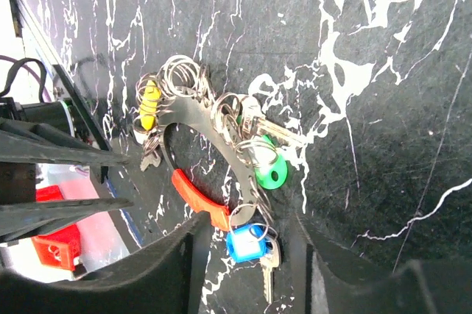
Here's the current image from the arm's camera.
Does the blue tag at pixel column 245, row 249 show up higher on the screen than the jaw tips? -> No.
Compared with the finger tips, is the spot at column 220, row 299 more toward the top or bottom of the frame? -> The spot at column 220, row 299 is nearer the bottom of the frame than the finger tips.
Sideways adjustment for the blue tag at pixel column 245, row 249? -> 0.2 inches to the left or so.
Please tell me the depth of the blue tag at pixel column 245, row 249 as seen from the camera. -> I'd estimate 8.2 inches.
